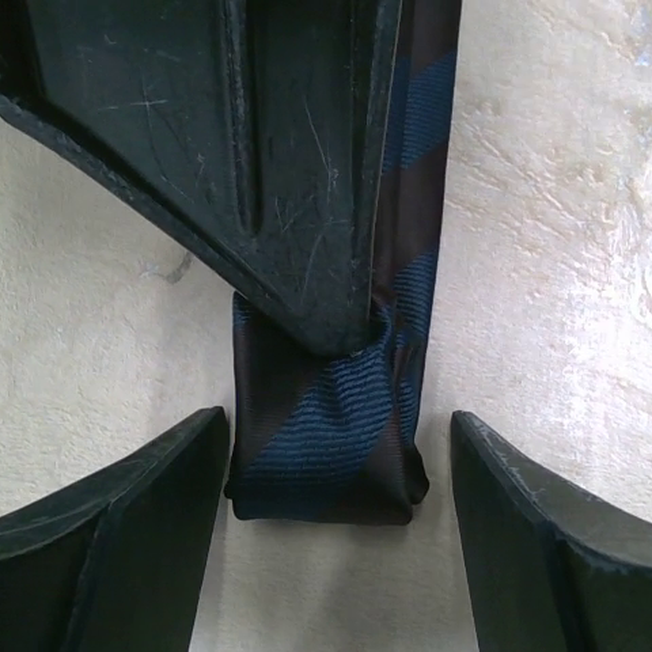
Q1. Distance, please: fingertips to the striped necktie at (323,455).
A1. roughly 1.0 in

